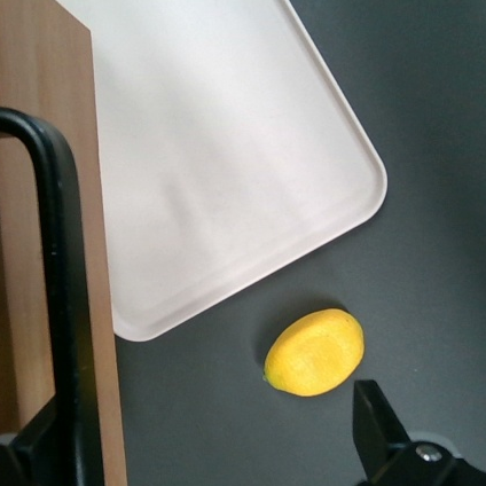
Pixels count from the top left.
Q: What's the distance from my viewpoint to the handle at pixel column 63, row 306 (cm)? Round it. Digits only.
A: 12
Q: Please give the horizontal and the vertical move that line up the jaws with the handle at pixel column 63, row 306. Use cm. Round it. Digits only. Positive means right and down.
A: [-4, -4]
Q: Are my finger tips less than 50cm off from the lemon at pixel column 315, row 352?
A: Yes
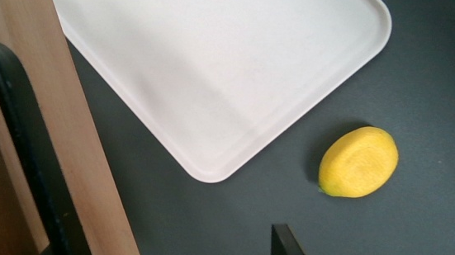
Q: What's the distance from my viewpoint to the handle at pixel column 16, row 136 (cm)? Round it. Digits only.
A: 11
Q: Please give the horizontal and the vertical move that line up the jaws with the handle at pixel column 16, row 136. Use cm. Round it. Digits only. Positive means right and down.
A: [-5, -5]
